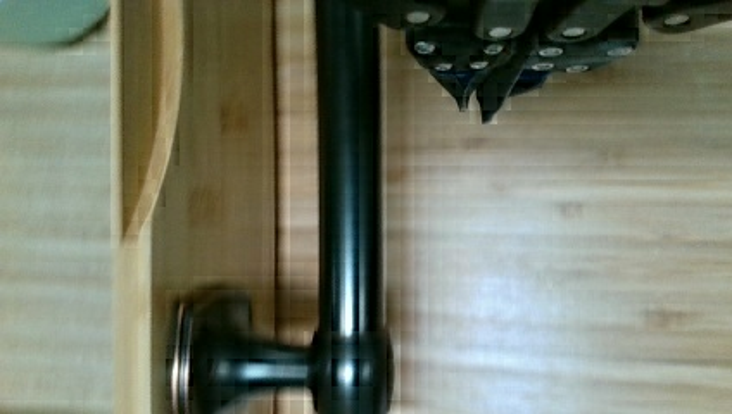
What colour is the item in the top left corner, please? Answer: The item in the top left corner is a muted green.
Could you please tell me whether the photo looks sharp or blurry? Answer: Somewhat blurry.
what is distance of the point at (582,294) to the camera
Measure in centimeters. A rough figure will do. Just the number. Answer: 22
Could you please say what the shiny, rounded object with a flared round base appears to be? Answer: It appears to be a bar-style handle, attached by a post with a round base.
